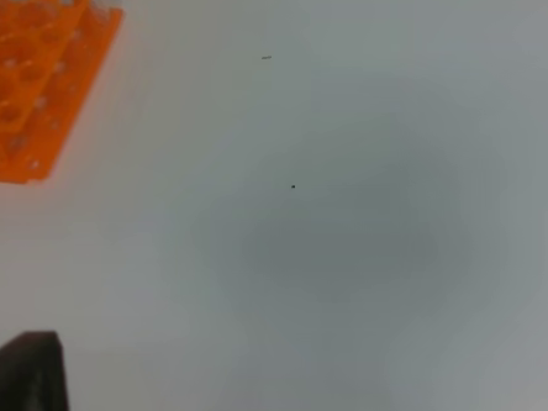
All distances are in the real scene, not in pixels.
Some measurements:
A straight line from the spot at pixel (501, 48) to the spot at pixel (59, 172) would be 31.0 cm long.
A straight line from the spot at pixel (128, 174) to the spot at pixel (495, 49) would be 26.6 cm long.
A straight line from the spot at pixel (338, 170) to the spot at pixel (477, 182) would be 8.5 cm long.
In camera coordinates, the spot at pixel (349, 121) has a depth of 48.9 cm.
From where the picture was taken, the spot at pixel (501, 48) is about 52.2 cm away.
